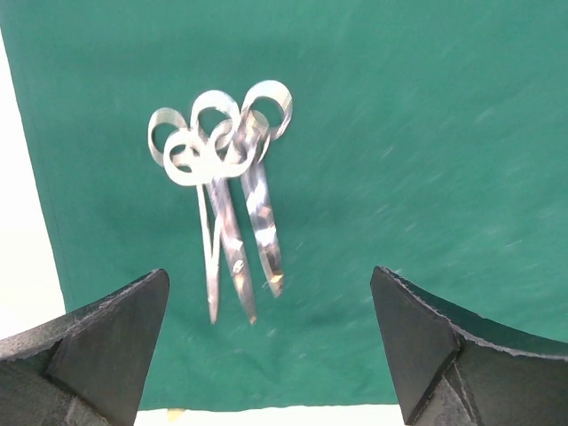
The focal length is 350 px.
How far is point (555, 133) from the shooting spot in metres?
0.216

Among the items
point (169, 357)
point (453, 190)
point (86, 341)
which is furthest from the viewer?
point (169, 357)

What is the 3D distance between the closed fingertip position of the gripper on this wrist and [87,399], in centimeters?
7.9

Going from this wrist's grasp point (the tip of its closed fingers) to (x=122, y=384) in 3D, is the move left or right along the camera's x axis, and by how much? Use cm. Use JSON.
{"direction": "left", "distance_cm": 4.3}

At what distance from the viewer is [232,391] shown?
10.26 inches

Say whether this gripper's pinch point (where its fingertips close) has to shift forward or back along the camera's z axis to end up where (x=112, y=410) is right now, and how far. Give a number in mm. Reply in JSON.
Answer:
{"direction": "back", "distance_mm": 50}

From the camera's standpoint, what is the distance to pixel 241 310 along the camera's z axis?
0.240 m

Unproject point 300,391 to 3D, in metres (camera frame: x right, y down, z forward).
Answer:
(0.008, 0.135, 0.263)

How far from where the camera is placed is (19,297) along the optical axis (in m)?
0.229

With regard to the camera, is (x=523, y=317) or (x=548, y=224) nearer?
(x=548, y=224)

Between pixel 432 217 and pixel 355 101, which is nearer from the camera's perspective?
pixel 355 101

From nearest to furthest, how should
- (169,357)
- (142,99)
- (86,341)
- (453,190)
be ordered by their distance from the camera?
1. (86,341)
2. (142,99)
3. (453,190)
4. (169,357)

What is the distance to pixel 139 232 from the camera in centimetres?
22.0

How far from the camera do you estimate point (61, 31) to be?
0.606 ft

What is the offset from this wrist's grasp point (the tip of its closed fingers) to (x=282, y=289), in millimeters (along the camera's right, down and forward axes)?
(3, 26, 89)

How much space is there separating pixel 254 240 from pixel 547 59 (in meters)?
0.208

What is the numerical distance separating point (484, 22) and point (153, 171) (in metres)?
0.211

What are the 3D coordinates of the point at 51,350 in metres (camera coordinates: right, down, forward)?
(-0.051, 0.029, 0.073)

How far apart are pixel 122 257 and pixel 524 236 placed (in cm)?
27.2

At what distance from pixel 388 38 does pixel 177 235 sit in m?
0.173

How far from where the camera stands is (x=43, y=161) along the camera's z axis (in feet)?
0.669

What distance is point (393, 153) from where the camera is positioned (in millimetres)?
214

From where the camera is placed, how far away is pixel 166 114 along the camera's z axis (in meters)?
0.200

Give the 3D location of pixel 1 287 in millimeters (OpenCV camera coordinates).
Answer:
(-191, 47, 226)

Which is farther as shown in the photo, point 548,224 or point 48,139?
point 548,224

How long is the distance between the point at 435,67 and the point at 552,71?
0.238ft

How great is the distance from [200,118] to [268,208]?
0.220 ft
